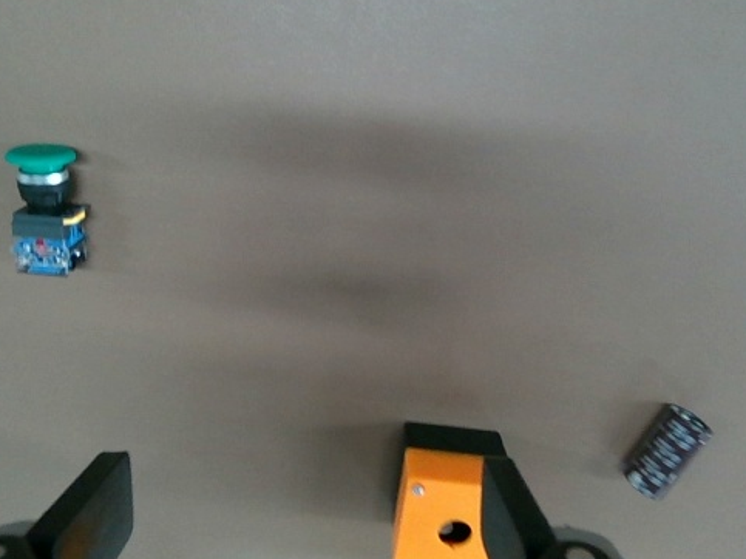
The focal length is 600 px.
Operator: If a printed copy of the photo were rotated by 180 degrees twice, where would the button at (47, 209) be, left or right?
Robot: left
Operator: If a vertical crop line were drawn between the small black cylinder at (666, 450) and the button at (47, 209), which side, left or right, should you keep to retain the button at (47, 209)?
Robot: left
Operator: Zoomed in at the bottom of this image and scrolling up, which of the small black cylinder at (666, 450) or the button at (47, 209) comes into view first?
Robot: the small black cylinder
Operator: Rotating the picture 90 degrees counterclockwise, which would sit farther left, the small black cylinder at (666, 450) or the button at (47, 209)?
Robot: the button
